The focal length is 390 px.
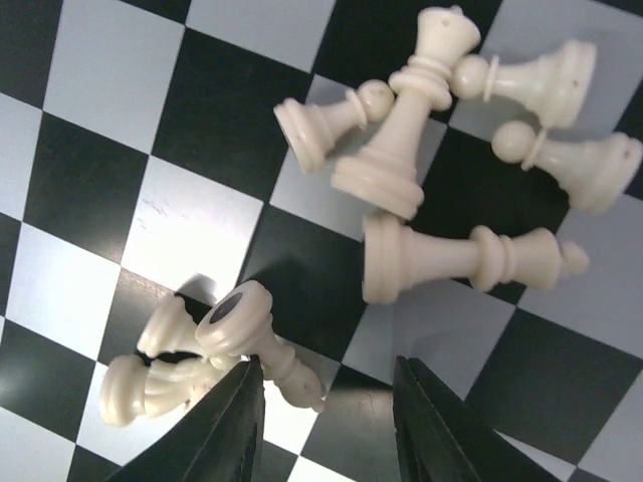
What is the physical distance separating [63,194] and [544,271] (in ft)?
0.385

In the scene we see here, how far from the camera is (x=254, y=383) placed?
0.083m

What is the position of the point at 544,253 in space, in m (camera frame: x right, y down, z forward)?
(0.045, 0.002, 0.077)

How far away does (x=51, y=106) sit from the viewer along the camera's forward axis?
0.327ft

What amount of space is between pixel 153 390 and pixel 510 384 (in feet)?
0.292

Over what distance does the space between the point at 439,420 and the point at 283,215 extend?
0.056 meters

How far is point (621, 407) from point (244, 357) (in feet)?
0.297

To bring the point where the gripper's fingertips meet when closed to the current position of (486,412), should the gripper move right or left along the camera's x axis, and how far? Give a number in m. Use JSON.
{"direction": "right", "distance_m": 0.039}

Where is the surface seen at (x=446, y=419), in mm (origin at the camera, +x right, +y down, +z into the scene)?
(20, 28, 62)

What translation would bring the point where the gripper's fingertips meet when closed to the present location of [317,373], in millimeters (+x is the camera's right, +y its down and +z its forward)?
(-3, 1, 7)

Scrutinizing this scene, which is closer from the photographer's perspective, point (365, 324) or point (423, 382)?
point (423, 382)

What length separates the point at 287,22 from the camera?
87mm

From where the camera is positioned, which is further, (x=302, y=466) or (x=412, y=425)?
(x=302, y=466)

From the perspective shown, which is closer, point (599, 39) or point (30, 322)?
point (599, 39)

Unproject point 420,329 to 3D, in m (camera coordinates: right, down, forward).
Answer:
(0.025, 0.021, 0.096)

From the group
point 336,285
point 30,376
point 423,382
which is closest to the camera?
point 423,382

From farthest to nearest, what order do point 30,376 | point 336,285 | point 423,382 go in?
point 30,376, point 336,285, point 423,382

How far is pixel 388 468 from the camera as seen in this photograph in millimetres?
105

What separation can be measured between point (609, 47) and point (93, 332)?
14.3 centimetres

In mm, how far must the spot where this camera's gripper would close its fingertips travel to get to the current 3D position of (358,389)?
11

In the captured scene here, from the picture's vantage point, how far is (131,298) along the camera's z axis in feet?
0.352

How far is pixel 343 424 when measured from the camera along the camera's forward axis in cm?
10.4

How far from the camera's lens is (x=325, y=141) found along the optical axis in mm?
80

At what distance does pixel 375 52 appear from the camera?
85 mm

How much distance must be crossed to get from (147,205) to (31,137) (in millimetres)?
36

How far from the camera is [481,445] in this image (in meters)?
0.055

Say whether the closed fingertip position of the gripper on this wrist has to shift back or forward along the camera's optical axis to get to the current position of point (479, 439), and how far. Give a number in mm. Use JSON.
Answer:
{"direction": "back", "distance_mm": 39}
